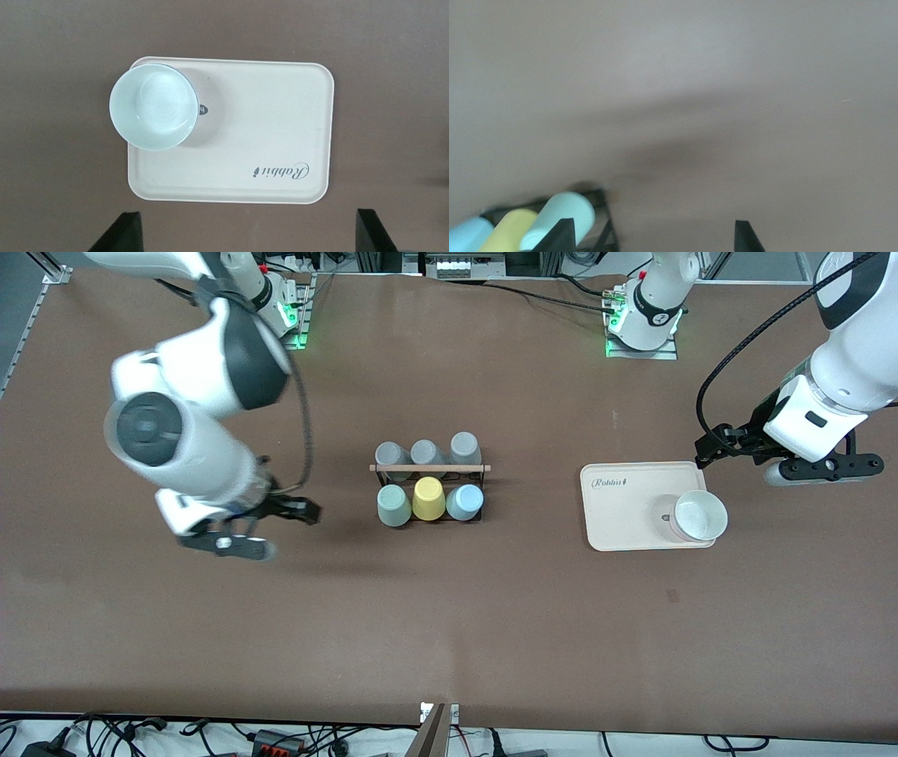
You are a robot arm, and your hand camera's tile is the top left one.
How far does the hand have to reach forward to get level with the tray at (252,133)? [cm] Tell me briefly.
The along-axis distance from the fingertips to the tray at (252,133) works out to 39.1 cm.

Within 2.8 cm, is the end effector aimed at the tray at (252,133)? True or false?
False.

